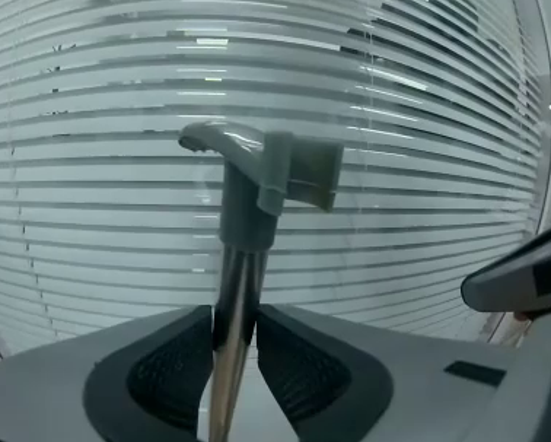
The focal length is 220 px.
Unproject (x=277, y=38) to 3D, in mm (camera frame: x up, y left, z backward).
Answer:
(164, -8, -162)

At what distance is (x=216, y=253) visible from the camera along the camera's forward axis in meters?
0.213

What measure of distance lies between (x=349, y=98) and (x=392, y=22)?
11.7 centimetres

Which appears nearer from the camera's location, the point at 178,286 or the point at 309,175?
the point at 309,175

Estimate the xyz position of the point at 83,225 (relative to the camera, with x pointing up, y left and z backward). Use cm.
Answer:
(-0.9, 18.7, -16.8)

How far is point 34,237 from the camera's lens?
15.4 centimetres

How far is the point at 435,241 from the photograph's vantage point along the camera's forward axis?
0.952 ft

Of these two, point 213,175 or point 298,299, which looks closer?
point 213,175

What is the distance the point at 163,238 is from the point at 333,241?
0.575ft

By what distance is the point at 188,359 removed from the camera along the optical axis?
0.269 feet

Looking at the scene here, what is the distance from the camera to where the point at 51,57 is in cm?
10.7

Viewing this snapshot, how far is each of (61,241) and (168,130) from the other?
166 millimetres

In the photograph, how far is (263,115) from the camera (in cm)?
18.2

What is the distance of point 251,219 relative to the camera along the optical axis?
0.085 metres

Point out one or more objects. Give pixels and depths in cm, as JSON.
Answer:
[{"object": "metal shaft", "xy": [231, 305], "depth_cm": 9.6}, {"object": "grey plastic grip", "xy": [261, 168], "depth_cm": 7.4}]

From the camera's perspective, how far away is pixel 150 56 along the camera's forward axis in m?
0.139

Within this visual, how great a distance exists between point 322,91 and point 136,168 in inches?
7.41

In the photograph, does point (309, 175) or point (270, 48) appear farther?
point (270, 48)
